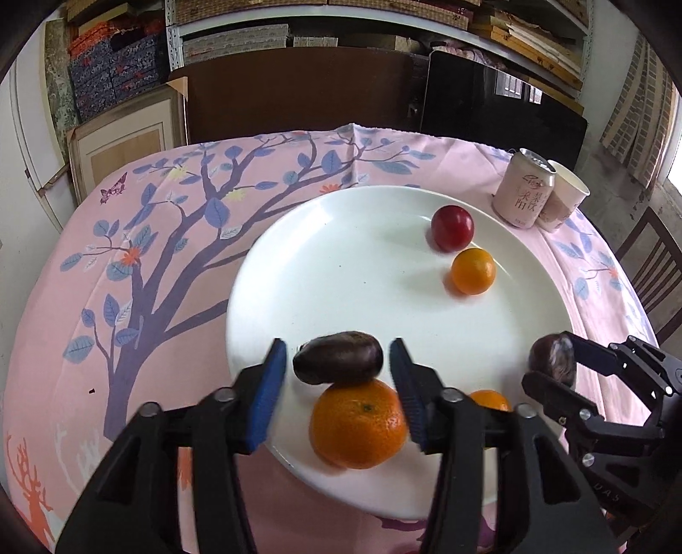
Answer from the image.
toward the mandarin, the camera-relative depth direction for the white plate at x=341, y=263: closer
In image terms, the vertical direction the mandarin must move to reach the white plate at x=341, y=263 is up.
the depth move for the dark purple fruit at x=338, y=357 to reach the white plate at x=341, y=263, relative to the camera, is farther
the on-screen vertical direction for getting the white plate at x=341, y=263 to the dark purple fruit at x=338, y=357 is down
